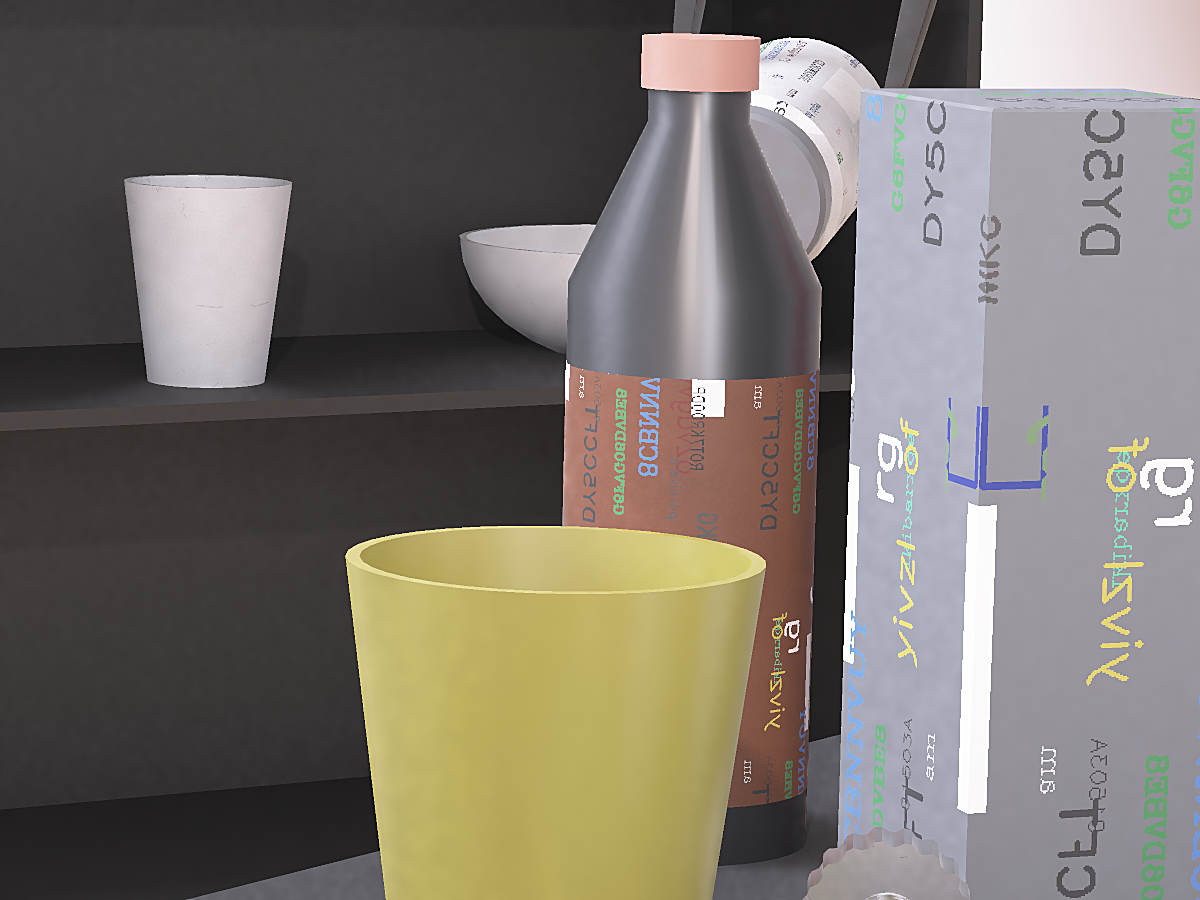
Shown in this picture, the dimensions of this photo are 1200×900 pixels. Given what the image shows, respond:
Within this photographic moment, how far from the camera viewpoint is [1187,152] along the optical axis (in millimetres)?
1065

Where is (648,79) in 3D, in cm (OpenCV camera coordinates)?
(1.2, -9.4, 116.2)

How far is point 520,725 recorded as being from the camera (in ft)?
3.141

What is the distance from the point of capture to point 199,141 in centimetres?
208.2

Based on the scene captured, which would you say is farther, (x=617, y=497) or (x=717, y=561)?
(x=617, y=497)

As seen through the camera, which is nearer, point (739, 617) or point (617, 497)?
point (739, 617)

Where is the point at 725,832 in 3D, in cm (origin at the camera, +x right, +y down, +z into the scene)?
(3.2, 9.7, 116.5)

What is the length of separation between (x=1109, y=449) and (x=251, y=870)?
3.143 ft

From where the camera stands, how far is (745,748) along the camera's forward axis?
1164 millimetres

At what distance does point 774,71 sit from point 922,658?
33.61 inches

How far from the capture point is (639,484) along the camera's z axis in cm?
115.4

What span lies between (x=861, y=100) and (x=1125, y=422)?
0.107 meters

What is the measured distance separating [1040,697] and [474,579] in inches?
5.48

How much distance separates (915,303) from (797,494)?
0.094 meters

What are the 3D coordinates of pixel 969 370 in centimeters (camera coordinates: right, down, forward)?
(8.5, -1.8, 106.0)

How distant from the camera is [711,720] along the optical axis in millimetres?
975

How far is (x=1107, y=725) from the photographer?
107.8 centimetres

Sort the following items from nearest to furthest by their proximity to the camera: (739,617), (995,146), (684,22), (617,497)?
1. (739,617)
2. (995,146)
3. (617,497)
4. (684,22)

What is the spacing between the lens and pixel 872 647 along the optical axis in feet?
3.660

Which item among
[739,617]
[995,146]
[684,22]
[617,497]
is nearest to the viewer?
[739,617]

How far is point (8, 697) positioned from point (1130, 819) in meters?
1.063

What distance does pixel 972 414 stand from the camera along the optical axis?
3.476ft

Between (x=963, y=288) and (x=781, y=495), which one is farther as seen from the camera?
(x=781, y=495)
